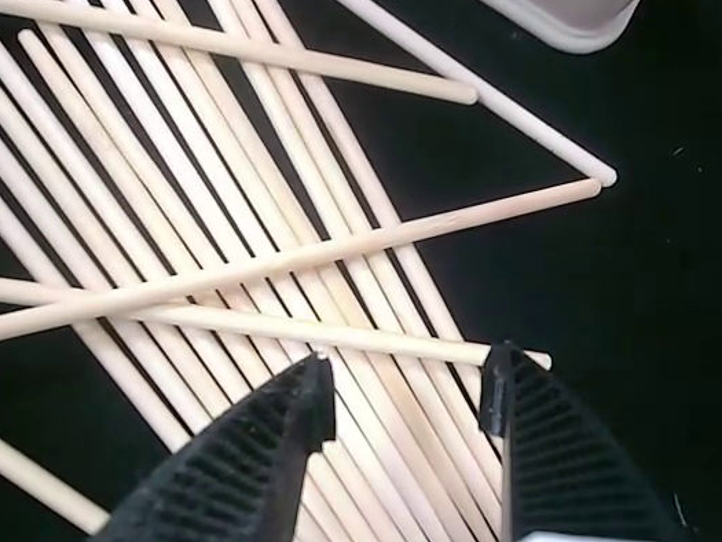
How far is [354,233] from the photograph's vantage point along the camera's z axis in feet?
0.56

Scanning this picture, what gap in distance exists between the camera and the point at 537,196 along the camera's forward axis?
0.585ft

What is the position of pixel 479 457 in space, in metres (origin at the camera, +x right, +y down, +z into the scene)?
(0.032, 0.050, 0.166)

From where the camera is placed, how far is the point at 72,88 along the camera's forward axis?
171mm

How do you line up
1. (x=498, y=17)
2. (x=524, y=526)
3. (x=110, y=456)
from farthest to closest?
(x=498, y=17) > (x=110, y=456) > (x=524, y=526)

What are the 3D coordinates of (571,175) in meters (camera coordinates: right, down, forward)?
(0.062, -0.028, 0.182)

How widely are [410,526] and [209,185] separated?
0.346ft

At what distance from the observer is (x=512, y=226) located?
0.18 metres

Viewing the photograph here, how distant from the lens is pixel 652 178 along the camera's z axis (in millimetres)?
184

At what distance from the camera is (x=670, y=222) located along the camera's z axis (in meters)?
0.18

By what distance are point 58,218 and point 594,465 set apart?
142mm

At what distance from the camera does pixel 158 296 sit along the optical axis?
161mm

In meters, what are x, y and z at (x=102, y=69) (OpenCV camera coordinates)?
(-0.070, -0.054, 0.174)

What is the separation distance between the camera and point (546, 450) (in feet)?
0.33

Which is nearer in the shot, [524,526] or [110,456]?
[524,526]

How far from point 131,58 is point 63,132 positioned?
0.03m

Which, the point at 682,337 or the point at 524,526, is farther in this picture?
the point at 682,337

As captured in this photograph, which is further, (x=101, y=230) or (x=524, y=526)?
(x=101, y=230)

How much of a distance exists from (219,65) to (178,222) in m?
0.05

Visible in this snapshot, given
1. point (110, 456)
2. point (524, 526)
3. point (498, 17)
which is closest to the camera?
point (524, 526)

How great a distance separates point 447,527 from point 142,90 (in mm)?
143

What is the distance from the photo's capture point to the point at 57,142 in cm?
16.8

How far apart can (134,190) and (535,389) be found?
0.378ft
